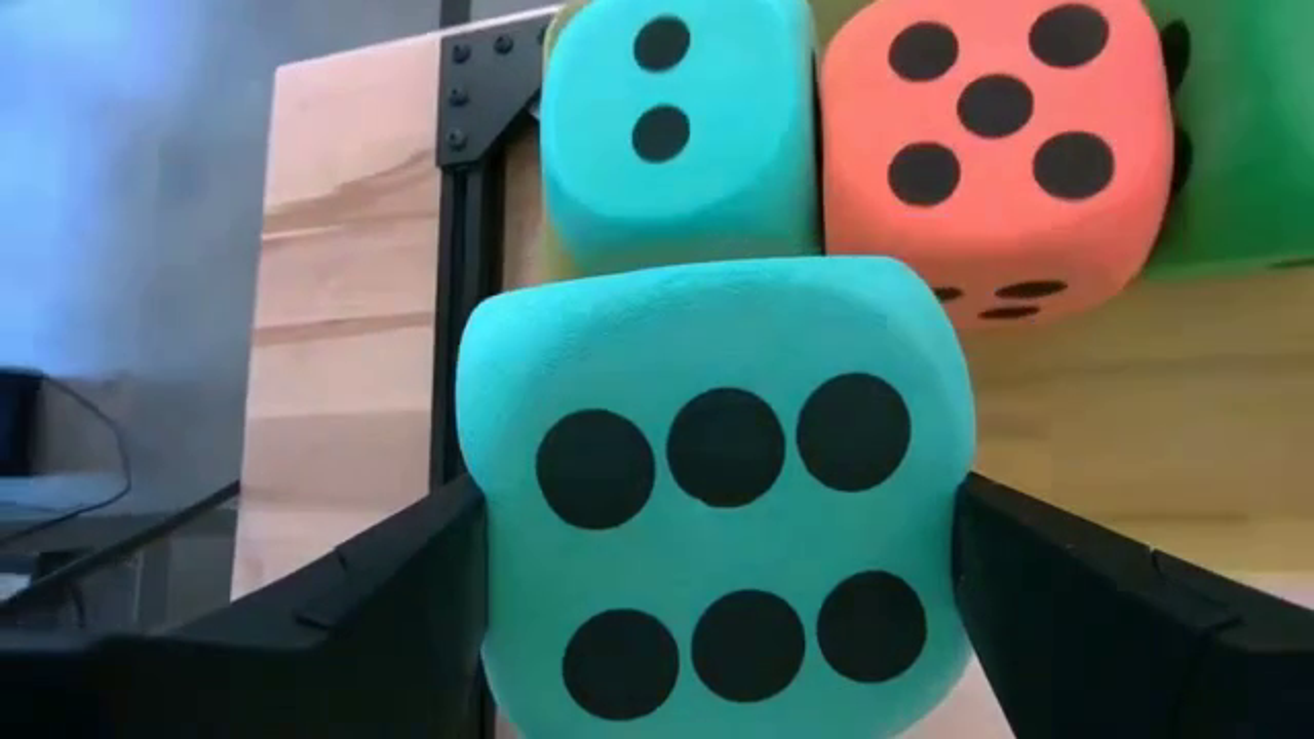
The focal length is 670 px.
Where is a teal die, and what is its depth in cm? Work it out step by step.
Pixel: (678, 150)
Edge pixels: (540, 139), (811, 130)
Size in pixels = sqrt((811 - 540)**2 + (139 - 130)**2) = 271 px
Real size ~ 7.8 cm
Depth = focal length * real size / size in pixels = 670 * 7.8 / 271 = 19.3 cm
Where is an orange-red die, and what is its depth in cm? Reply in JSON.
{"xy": [996, 113], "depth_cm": 15.8}
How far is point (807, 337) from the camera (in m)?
0.09
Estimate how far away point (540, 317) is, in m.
0.10
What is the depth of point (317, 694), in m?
0.06
